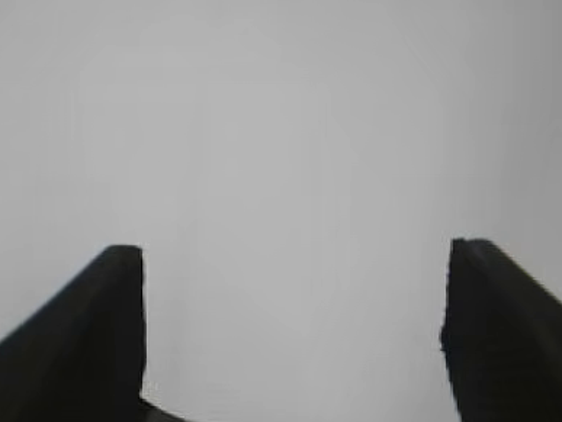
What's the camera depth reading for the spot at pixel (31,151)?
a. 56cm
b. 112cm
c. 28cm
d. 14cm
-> c. 28cm
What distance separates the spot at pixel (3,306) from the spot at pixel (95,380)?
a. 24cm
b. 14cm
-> a. 24cm
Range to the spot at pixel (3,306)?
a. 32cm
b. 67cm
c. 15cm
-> a. 32cm
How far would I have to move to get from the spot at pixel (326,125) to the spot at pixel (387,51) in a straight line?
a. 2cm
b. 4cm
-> b. 4cm
